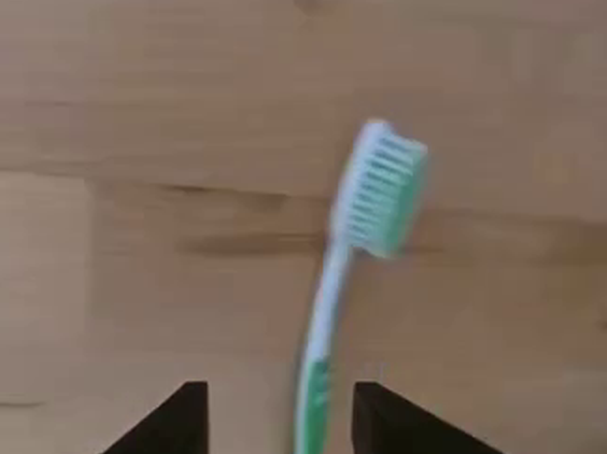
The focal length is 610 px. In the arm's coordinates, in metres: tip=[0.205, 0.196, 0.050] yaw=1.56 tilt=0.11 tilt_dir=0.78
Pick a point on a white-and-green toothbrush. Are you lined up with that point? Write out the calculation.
White-and-green toothbrush: pixel (372, 217)
Going straight down, the gripper lands at: (248, 269)
Gap right in the image ≈ 0.032 m
Gap up in the image ≈ 0.016 m
Image right, in the arm's axes = (cos(yaw), sin(yaw)) = (cos(1.56), sin(1.56)) = (0.011, 1.000)
Image up, in the arm's axes = (-sin(yaw), cos(yaw)) = (-1.000, 0.011)
Move = gap right · image right + gap up · image up = 0.032 · (0.011, 1.000) + 0.016 · (-1.000, 0.011) = (-0.016, 0.032) m
Goal = tip + move = (0.205, 0.196) + (-0.016, 0.032) = (0.189, 0.228) m
Distance to move = √((-0.016)² + 0.032²) = 0.036 m
Lined up (within 0.02 m)? 0.036 ≥ 0.02, so no
